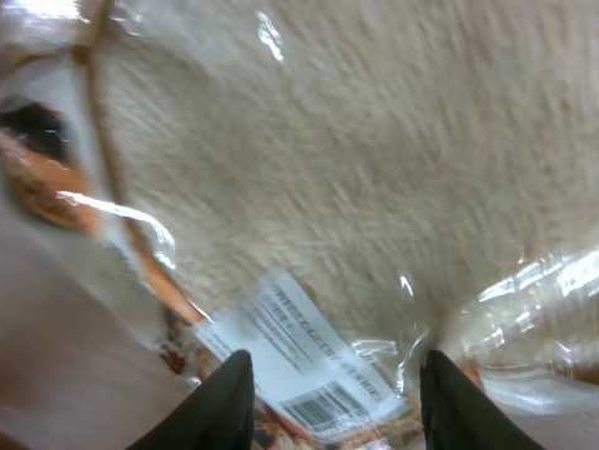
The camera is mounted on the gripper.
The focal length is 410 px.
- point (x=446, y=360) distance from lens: 0.083 metres.
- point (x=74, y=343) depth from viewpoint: 0.175 metres.
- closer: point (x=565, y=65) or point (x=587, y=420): Point (x=565, y=65).
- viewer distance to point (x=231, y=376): 0.081 metres.
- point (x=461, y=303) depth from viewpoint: 0.105 metres.
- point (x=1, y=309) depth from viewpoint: 0.181 metres.
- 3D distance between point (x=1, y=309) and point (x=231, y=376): 0.151 metres.
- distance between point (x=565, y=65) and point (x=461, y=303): 0.061 metres.
